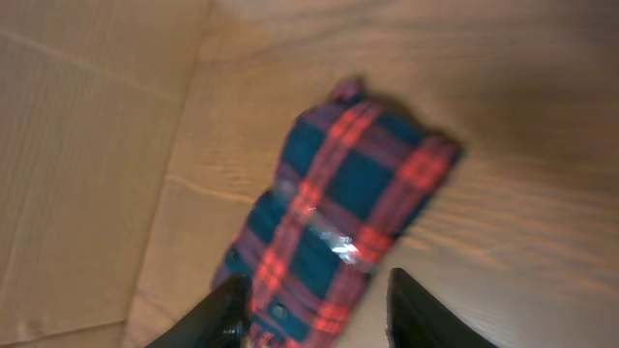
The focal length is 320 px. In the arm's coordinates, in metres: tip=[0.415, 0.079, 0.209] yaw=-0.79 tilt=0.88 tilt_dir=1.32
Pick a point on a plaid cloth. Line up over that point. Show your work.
Plaid cloth: pixel (338, 209)
Where the gripper would land: (442, 270)
Gap right in the picture: about -0.074 m
Gap up in the picture: about 0.053 m
Picture right, in the arm's axes = (cos(yaw), sin(yaw)) = (cos(-0.79), sin(-0.79)) = (0.704, -0.710)
Picture up, in the arm's axes = (-sin(yaw), cos(yaw)) = (0.710, 0.704)
Move = gap right * picture right + gap up * picture up = -0.074 * (0.704, -0.710) + 0.053 * (0.710, 0.704) = (-0.014, 0.090) m
Goal = tip + move = (0.415, 0.079) + (-0.014, 0.090) = (0.401, 0.169) m
Distance to move = sqrt((-0.014)^2 + 0.090^2) = 0.091 m
Already lined up (within 0.02 m)? 0.091 >= 0.02, so no
